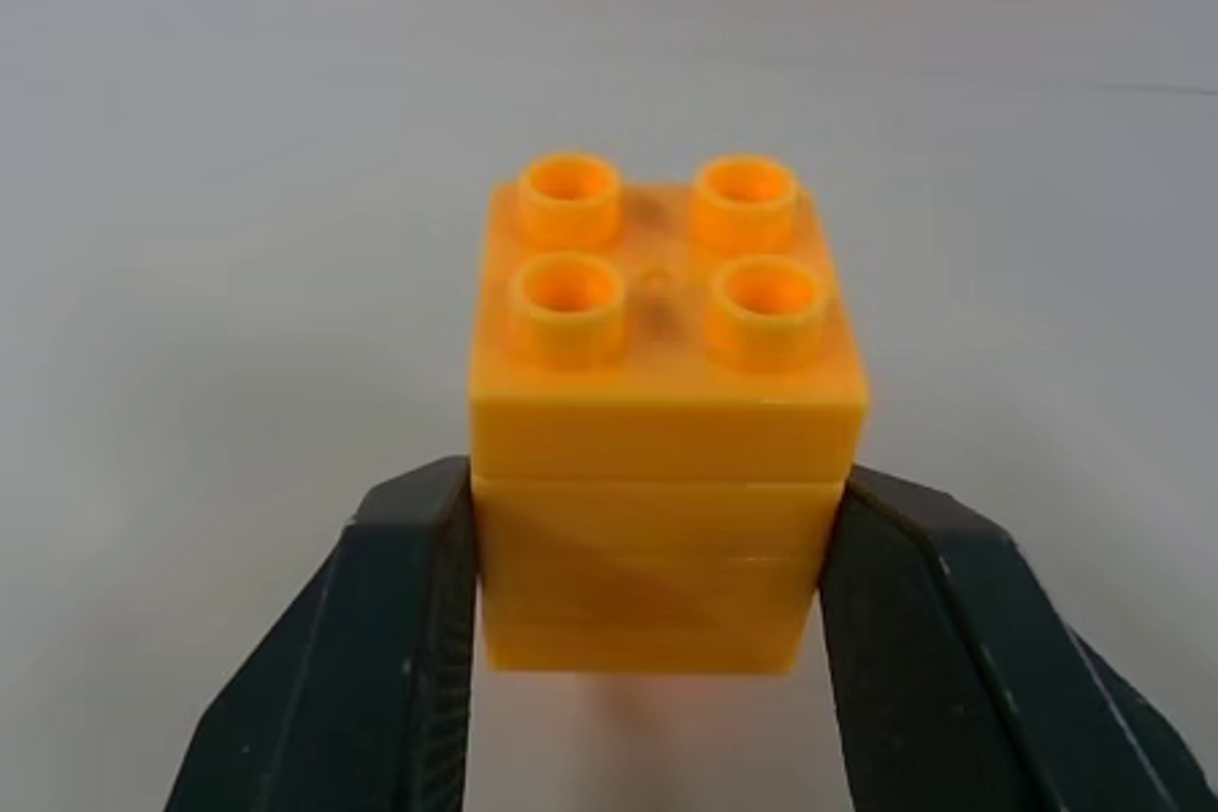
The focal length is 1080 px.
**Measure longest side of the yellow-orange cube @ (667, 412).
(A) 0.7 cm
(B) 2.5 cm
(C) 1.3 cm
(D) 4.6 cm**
D

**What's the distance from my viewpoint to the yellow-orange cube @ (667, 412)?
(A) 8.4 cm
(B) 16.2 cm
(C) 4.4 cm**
A

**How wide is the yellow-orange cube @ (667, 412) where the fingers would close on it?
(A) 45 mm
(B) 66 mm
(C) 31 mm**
C

